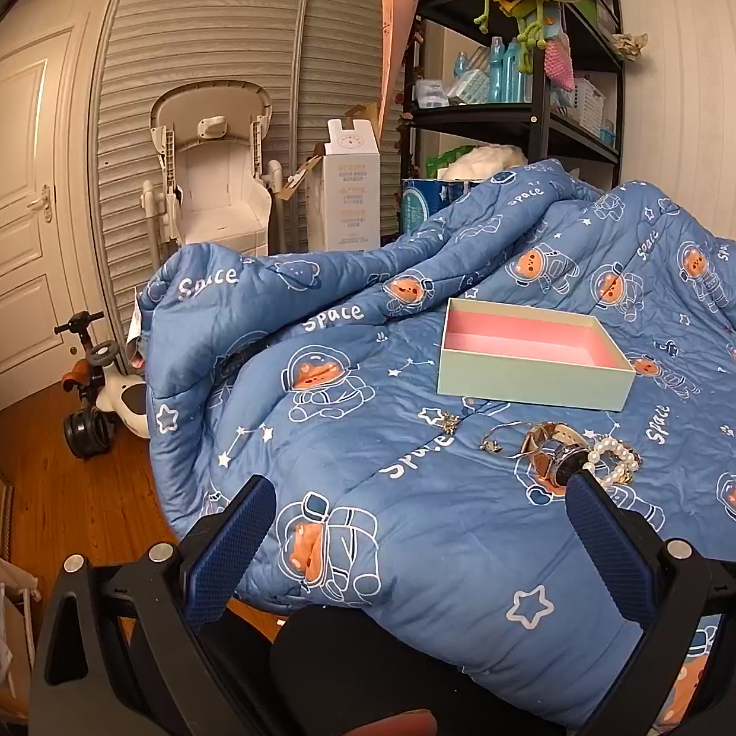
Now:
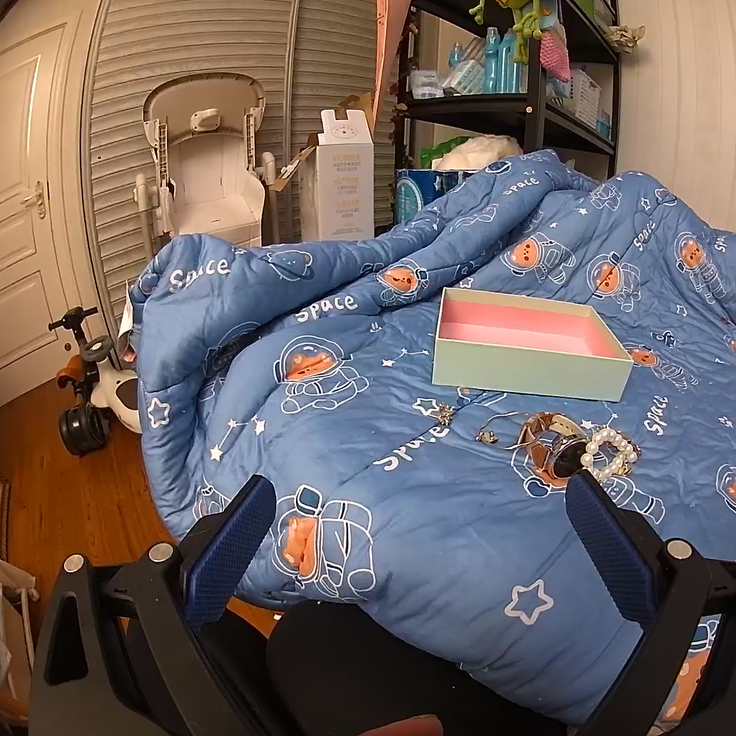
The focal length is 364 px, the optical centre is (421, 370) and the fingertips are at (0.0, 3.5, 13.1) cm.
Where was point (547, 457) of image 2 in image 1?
[550, 466]
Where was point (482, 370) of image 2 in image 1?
[486, 380]
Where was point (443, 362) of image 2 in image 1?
[448, 372]
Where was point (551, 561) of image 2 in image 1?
[551, 567]
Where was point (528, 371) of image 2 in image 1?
[532, 381]
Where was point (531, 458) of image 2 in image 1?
[533, 467]
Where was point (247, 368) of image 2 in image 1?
[254, 377]
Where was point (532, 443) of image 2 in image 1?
[535, 452]
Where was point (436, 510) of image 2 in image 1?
[439, 517]
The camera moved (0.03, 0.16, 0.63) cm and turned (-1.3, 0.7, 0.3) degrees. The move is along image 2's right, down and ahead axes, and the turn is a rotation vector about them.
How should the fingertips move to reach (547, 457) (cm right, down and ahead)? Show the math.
Same point in image 1: (550, 466)
Lens distortion: small
Corrected for the turn = (550, 466) rotated by (1.3, -0.7, -0.3) degrees = (545, 456)
Disparity in x = 545 − 547 = -2 px, too small to triangulate
Depth ≈ 25.2 cm
Right of the camera ≈ 9.3 cm
Down from the camera ≈ 6.4 cm
Offset = (right, down, depth) − fingertips = (9.3, 6.4, 25.2) − (0.0, 3.5, 13.1) = (9.3, 2.9, 12.1) cm
Between the fingers? no
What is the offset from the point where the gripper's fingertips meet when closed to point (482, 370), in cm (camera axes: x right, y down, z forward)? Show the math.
Same point in image 1: (486, 380)
Lens distortion: small
Corrected for the turn = (486, 380) rotated by (1.3, -0.7, -0.3) degrees = (481, 371)
Disparity in x = 481 − 482 = -1 px, too small to triangulate
Depth ≈ 33.7 cm
Right of the camera = (x − centre x) × depth ÷ focal length = (482 − 421) × 33.7 ÷ 364 = 5.6 cm
Down from the camera = (y − centre y) × depth ÷ focal length = (370 − 370) × 33.7 ÷ 364 = 0.0 cm
Offset = (right, down, depth) − fingertips = (5.6, 0.0, 33.7) − (0.0, 3.5, 13.1) = (5.6, -3.5, 20.6) cm
Between the fingers? no
